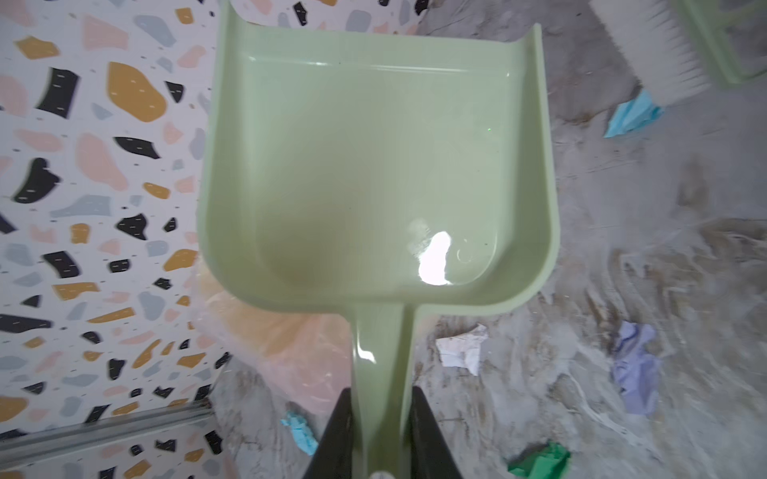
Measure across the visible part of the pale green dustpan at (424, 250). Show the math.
Physical size ≈ 11.7 cm
Edges: (199, 236), (555, 259)
Size in the image = √((555 − 199)² + (259 − 236)²) = 357 px
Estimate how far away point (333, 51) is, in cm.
11.9
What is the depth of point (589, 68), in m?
0.374
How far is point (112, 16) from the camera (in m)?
0.319
